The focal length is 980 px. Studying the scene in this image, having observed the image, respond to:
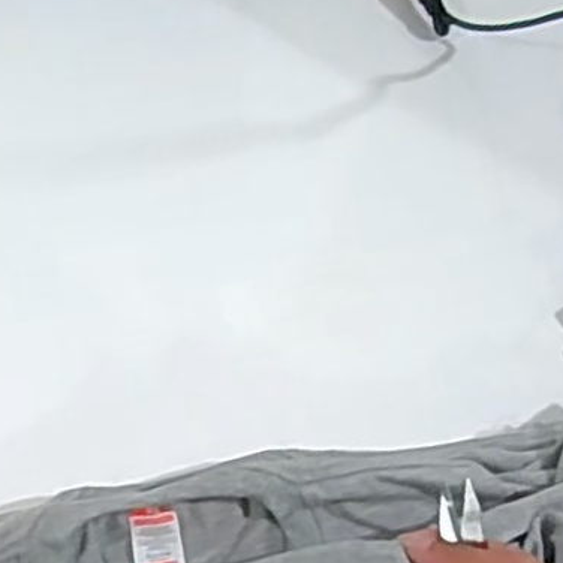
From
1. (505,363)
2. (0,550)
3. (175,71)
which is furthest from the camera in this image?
(175,71)

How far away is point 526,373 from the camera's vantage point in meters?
0.738

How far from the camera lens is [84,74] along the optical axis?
0.856 m

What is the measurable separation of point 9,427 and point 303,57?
16.73 inches

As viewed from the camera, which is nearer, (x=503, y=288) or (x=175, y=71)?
(x=503, y=288)

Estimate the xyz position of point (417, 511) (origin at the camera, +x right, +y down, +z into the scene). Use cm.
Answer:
(8.5, 14.4, 62.6)

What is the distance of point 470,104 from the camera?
89.2 cm

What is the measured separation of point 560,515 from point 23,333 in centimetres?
38.5

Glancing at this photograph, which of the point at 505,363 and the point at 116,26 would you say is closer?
the point at 505,363

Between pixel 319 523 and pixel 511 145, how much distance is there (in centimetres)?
40.7

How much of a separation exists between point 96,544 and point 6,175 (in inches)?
12.78

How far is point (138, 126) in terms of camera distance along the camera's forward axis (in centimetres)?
82.6

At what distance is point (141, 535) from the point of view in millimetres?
601

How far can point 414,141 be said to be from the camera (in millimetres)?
849

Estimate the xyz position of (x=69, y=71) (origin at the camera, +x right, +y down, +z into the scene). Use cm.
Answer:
(-19.0, -18.8, 85.8)

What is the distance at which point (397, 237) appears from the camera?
802mm

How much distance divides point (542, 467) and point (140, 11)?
1.831 ft

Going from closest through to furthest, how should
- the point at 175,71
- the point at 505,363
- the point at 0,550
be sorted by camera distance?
the point at 0,550
the point at 505,363
the point at 175,71

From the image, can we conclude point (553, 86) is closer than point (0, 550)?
No

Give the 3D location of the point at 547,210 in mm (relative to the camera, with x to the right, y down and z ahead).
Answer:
(221, -60, 833)

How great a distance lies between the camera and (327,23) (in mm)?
915

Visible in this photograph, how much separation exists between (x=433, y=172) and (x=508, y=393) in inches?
8.26

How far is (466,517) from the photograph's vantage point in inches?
21.23
